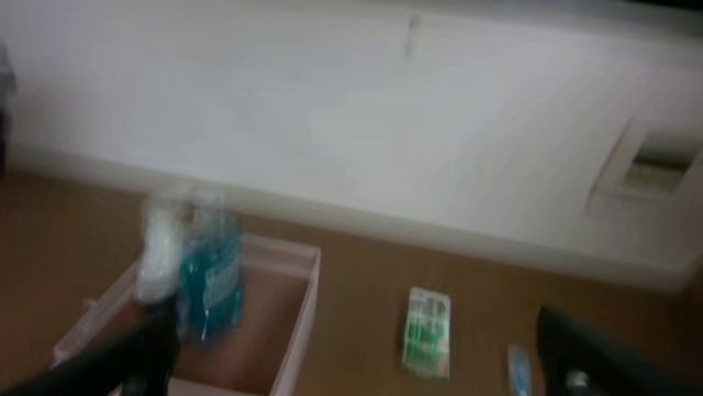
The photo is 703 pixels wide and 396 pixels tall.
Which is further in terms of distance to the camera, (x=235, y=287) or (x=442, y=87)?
(x=442, y=87)

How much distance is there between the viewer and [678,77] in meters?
0.498

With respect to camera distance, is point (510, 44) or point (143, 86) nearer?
point (510, 44)

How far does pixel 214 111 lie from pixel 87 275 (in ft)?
1.051

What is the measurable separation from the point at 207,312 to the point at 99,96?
0.503 m

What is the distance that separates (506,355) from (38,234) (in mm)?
695

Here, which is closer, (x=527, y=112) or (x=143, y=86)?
(x=527, y=112)

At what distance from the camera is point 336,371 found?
1.353 feet

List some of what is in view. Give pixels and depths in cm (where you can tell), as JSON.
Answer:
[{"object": "packet", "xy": [426, 329], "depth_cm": 44.7}, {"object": "container", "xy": [299, 319]}, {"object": "table", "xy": [363, 275], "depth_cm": 55.5}]

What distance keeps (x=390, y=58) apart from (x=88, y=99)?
1.836 feet

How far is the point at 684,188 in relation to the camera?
0.571 metres

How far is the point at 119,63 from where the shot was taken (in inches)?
24.06

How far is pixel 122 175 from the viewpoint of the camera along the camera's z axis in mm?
707

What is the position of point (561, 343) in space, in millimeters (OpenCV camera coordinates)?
(49, 34, 81)

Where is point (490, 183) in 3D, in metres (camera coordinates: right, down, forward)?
(0.246, -0.023, 0.615)

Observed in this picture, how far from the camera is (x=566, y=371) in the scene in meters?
0.081

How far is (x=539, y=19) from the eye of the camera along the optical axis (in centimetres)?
48.9

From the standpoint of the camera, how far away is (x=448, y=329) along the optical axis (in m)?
0.451
